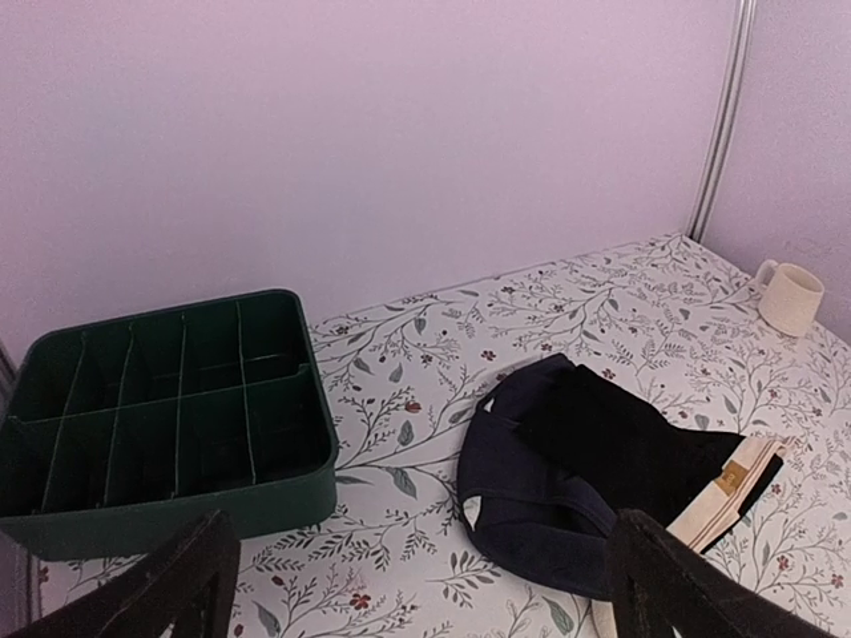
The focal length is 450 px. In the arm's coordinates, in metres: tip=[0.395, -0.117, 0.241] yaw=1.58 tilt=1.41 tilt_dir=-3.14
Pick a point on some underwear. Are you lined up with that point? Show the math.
Underwear: pixel (585, 464)
Going straight down, the gripper lands: below the picture
Offset right in the picture ≈ 0.148 m
Offset up in the picture ≈ 0.169 m
Picture right, in the arm's axes = (cos(yaw), sin(yaw)) = (cos(1.58), sin(1.58)) = (-0.009, 1.000)
Picture up, in the arm's axes = (-sin(yaw), cos(yaw)) = (-1.000, -0.009)
Move = offset right × picture right + offset up × picture up = 0.148 × (-0.009, 1.000) + 0.169 × (-1.000, -0.009) = (-0.170, 0.146) m
New position = tip + move = (0.395, -0.117) + (-0.170, 0.146) = (0.225, 0.029) m
Distance to move = √((-0.170)² + 0.146²) = 0.224 m
Lined up (within 0.02 m)? 0.224 ≥ 0.02, so no
